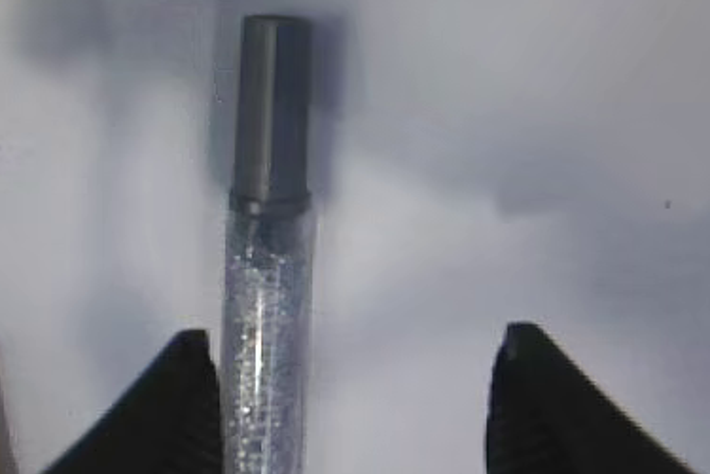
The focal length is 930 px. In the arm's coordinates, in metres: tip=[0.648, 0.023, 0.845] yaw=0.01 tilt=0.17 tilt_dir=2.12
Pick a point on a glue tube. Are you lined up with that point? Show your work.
Glue tube: pixel (264, 366)
Spot straight below the gripper: (367, 230)
Gap right in the image ≈ -0.017 m
Gap up in the image ≈ -0.022 m
Image right, in the arm's axes = (cos(yaw), sin(yaw)) = (cos(0.01), sin(0.01)) = (1.000, 0.010)
Image up, in the arm's axes = (-sin(yaw), cos(yaw)) = (-0.010, 1.000)
Move = gap right × image right + gap up × image up = -0.017 × (1.000, 0.010) + (-0.022) × (-0.010, 1.000) = (-0.017, -0.022) m
New position = tip + move = (0.648, 0.023) + (-0.017, -0.022) = (0.631, 0.001) m
Length of the move = √((-0.017)² + (-0.022)²) = 0.028 m
Lined up (within 0.02 m)? 0.028 ≥ 0.02, so no
